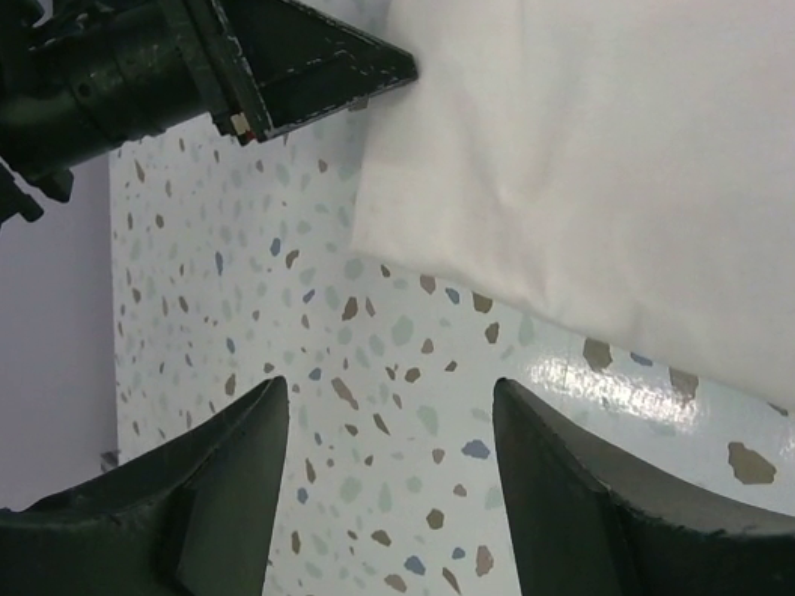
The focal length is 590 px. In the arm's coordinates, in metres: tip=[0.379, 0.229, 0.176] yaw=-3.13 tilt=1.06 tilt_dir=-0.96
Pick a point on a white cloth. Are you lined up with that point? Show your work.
White cloth: at (621, 151)
Where the gripper would land, going straight down: (642, 345)
Gap right in the picture ≈ -0.006 m
Gap up in the picture ≈ 0.082 m
Picture right, in the arm's axes = (cos(yaw), sin(yaw)) = (cos(-3.13), sin(-3.13)) = (-1.000, -0.012)
Picture up, in the arm's axes = (-sin(yaw), cos(yaw)) = (0.012, -1.000)
Move = gap right × picture right + gap up × picture up = -0.006 × (-1.000, -0.012) + 0.082 × (0.012, -1.000) = (0.007, -0.082) m
Target = tip + move = (0.379, 0.229) + (0.007, -0.082) = (0.386, 0.147) m
Length of the move = √(0.007² + (-0.082)²) = 0.082 m
Lined up (within 0.02 m)? 0.082 ≥ 0.02, so no
